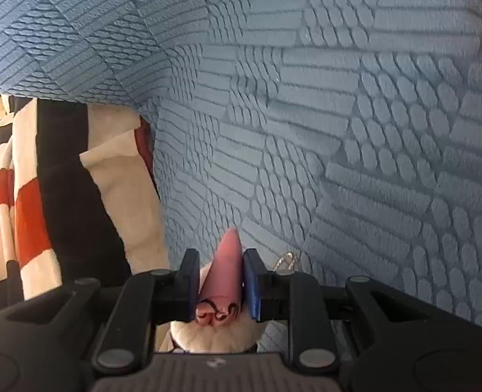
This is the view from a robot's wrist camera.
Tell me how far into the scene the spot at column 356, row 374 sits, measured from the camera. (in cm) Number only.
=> 5.2
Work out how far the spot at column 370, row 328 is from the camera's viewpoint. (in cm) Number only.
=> 6.8
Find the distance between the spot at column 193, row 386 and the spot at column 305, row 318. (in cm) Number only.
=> 3.3
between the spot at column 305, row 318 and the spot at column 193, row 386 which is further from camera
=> spot at column 305, row 318
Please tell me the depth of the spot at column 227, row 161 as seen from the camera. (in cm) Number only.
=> 26.2
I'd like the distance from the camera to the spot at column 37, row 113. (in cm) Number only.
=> 36.3
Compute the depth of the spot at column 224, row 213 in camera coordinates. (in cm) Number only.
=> 27.1
